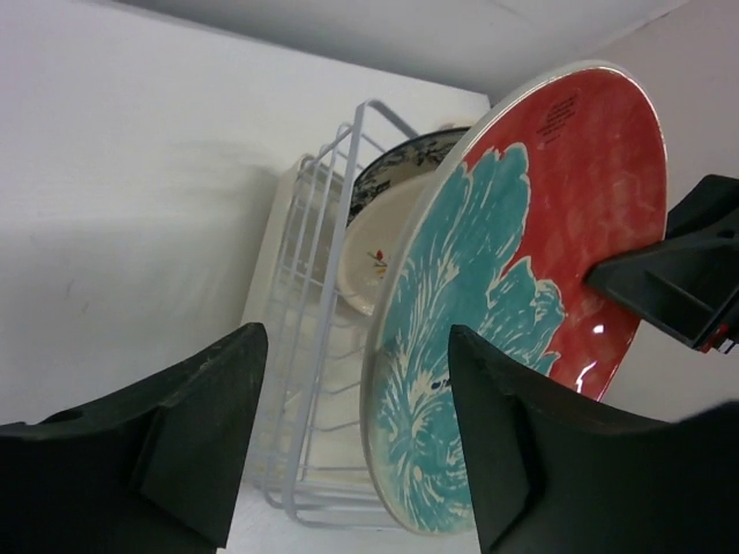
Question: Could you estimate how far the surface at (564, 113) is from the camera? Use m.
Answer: Depth: 0.162 m.

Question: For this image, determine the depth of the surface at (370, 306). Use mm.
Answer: It's about 434 mm away.

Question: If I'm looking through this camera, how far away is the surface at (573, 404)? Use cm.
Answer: 8.0 cm.

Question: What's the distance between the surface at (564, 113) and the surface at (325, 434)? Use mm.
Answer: It's about 336 mm.

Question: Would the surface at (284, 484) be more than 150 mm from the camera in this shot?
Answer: Yes.

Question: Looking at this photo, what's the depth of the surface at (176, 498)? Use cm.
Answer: I'd estimate 8.3 cm.

